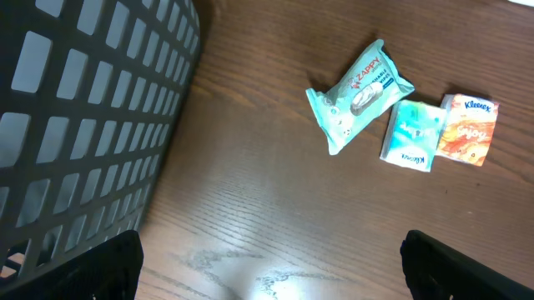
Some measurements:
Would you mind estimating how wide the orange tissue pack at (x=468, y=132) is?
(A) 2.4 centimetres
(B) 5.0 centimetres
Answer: (B)
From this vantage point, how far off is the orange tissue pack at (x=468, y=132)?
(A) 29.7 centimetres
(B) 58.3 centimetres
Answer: (A)
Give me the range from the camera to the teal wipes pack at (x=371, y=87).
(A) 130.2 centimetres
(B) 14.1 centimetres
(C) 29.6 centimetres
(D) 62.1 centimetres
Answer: (C)
